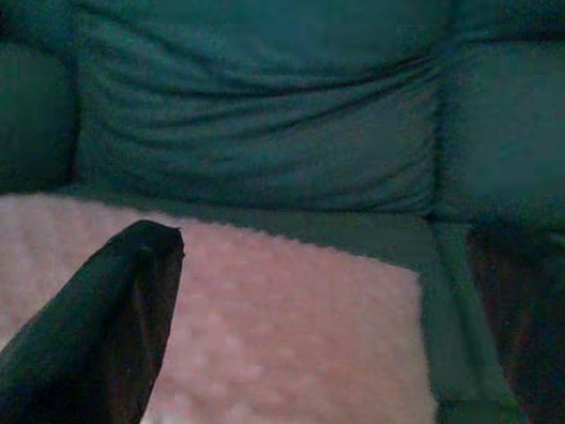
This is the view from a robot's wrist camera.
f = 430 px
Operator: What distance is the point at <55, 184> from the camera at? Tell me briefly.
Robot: The point at <55, 184> has a depth from the camera of 0.58 m.
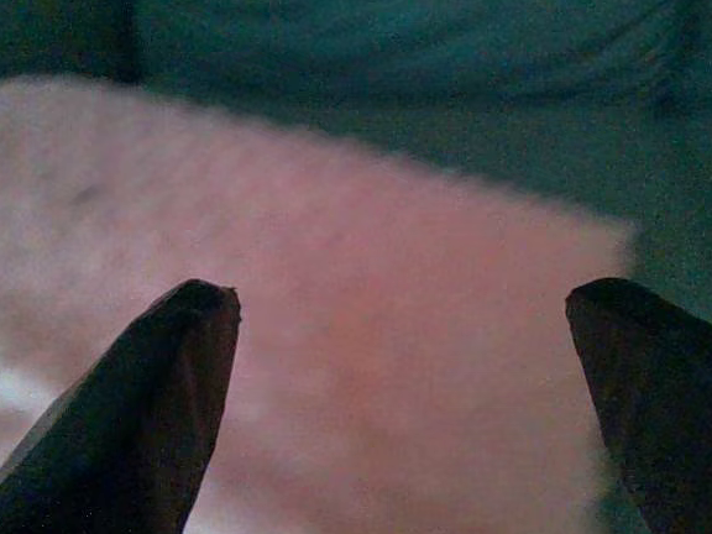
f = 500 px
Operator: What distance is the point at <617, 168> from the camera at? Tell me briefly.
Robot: The point at <617, 168> has a depth from the camera of 0.32 m.
